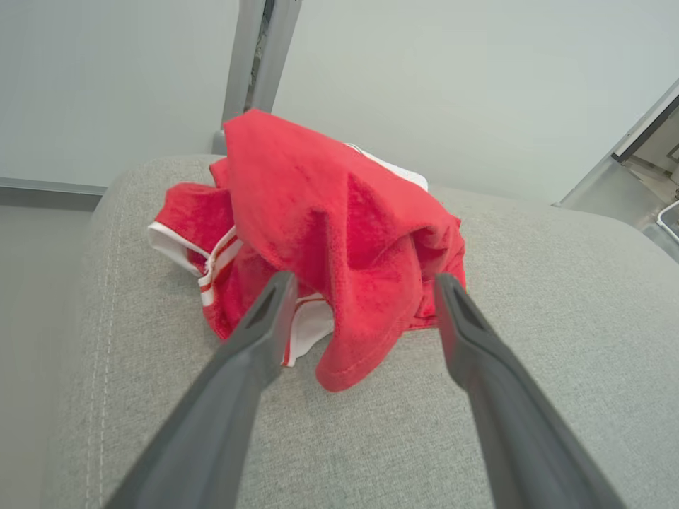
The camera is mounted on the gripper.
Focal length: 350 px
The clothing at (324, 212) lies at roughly 0.153 m from the camera.
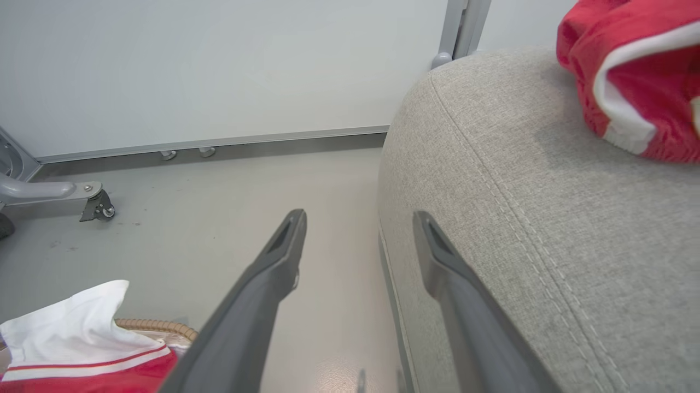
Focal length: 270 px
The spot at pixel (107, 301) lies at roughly 0.307 m from the camera.
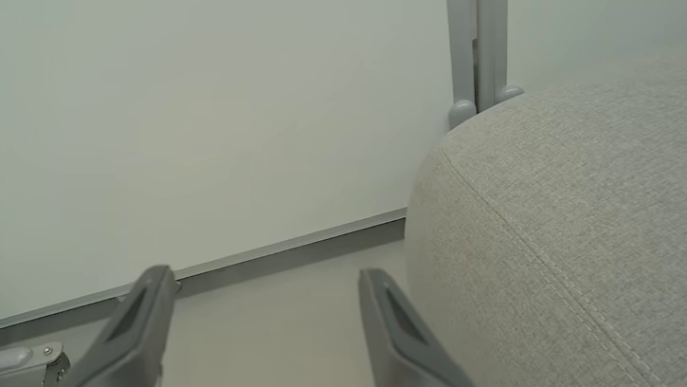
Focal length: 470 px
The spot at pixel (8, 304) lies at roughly 0.756 m from the camera.
